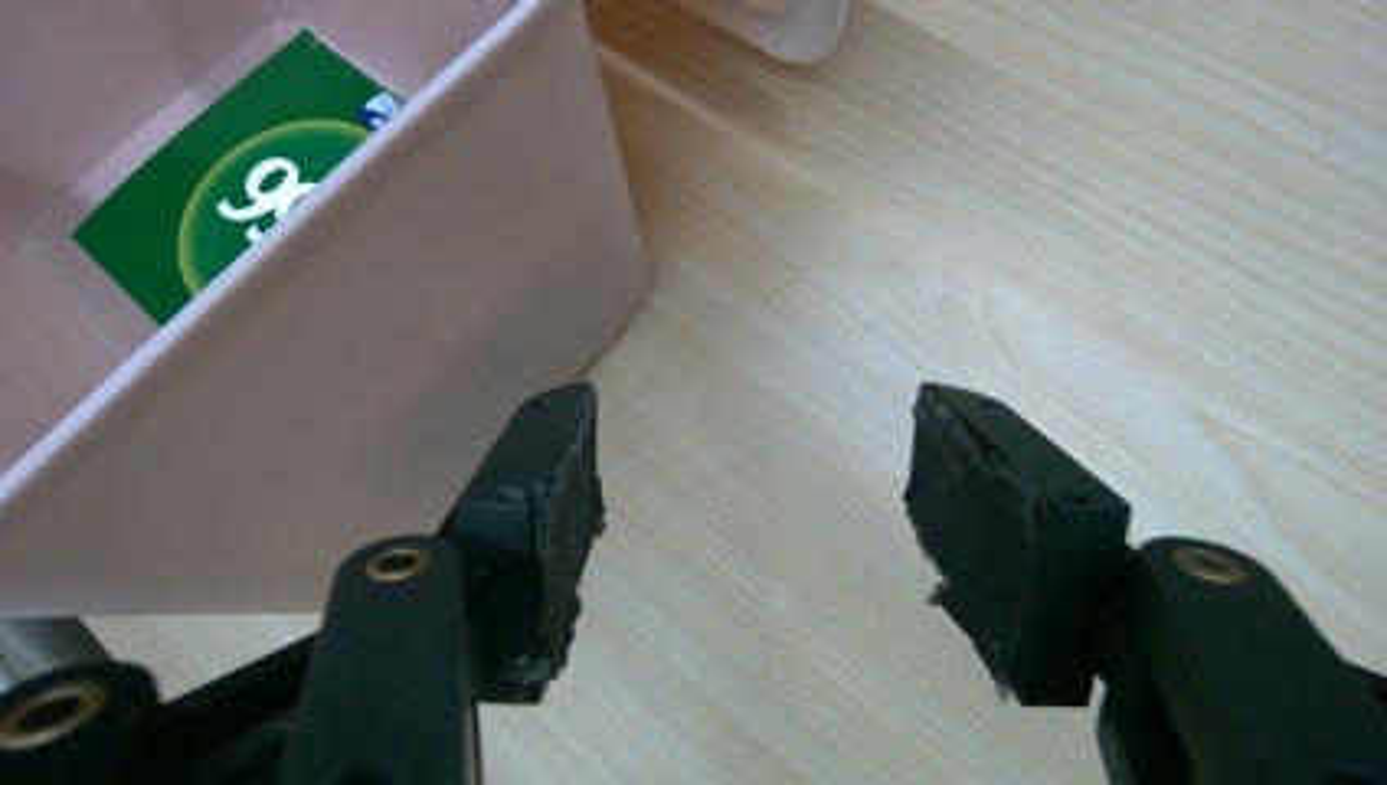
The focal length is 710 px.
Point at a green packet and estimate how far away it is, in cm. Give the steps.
Pixel: (214, 188)
Edges: (115, 278), (351, 66)
Apparent span = sqrt((351 - 115)^2 + (278 - 66)^2) = 317 px
Physical span ≈ 7.3 cm
Depth = focal length * physical span / apparent span = 710 * 7.3 / 317 = 16.4 cm
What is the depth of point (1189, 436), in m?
0.205
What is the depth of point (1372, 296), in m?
0.213
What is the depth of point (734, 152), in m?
0.248
